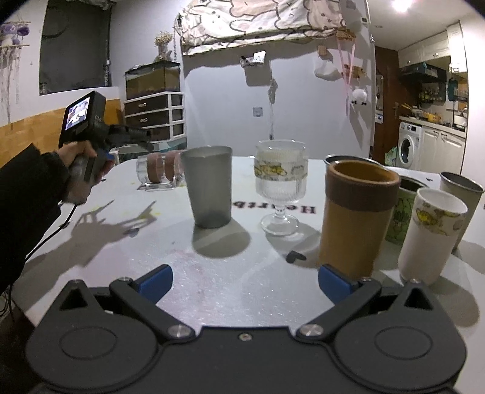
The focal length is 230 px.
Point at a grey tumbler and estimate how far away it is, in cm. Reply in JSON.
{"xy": [208, 166], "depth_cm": 28.2}
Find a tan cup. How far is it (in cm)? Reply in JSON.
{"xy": [361, 190], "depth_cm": 16.2}
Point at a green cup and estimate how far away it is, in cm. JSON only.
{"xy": [396, 233], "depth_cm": 26.3}
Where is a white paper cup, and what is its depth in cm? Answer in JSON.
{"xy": [438, 216], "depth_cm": 14.9}
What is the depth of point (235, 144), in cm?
129.0
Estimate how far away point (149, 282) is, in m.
0.099
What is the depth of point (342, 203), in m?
0.177
